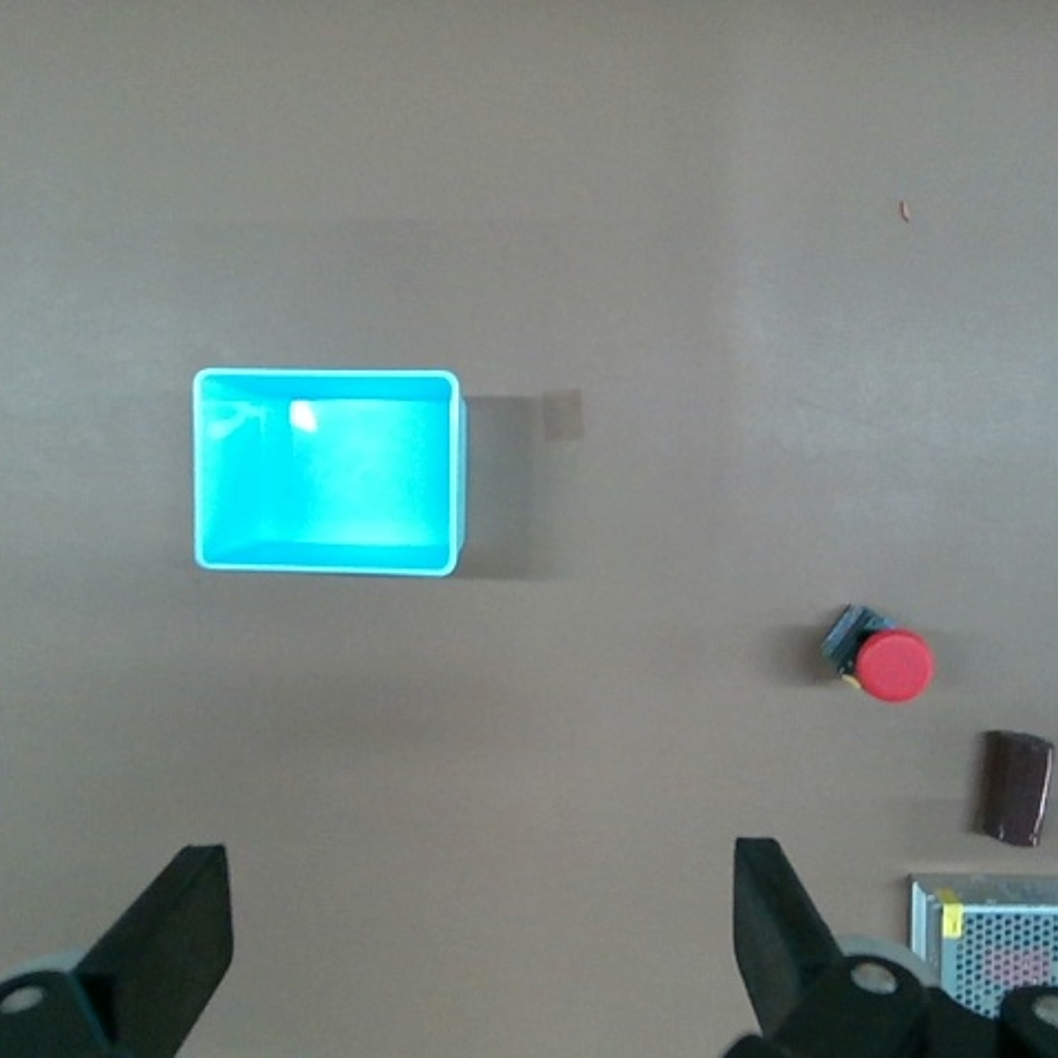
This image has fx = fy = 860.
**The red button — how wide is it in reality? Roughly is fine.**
4 centimeters

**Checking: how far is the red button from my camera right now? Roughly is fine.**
45 centimeters

